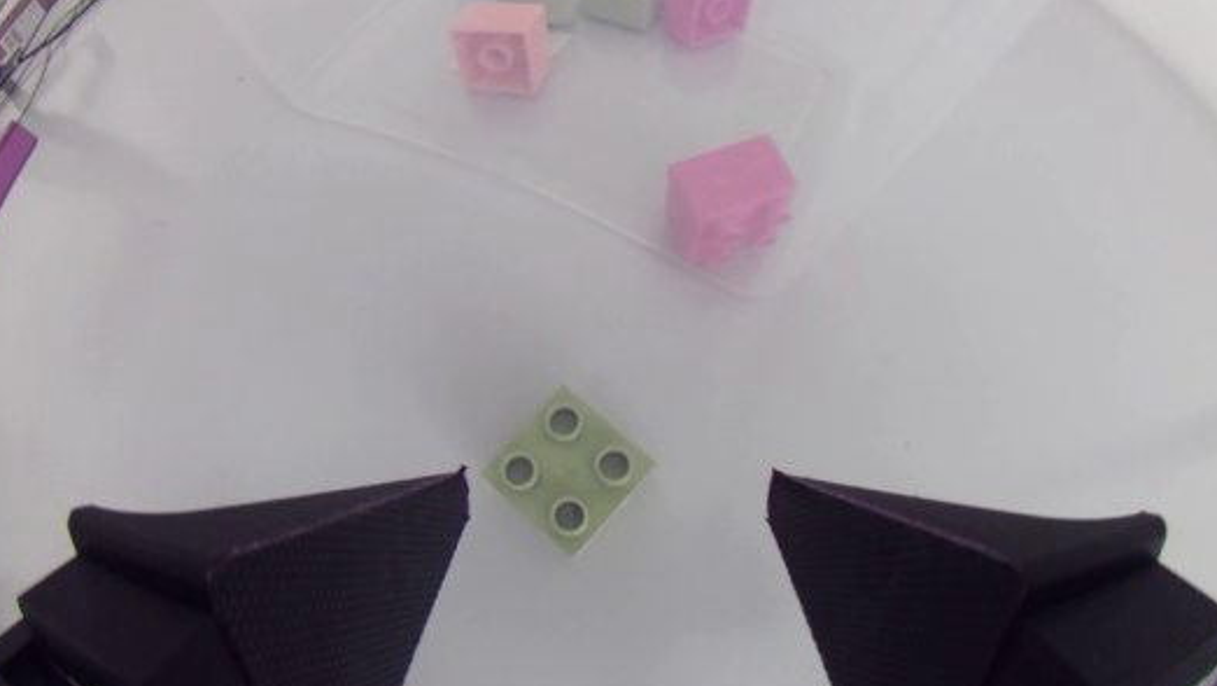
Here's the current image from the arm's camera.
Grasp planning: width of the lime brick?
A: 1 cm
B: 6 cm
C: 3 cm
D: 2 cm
C: 3 cm
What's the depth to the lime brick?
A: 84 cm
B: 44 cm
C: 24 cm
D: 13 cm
D: 13 cm
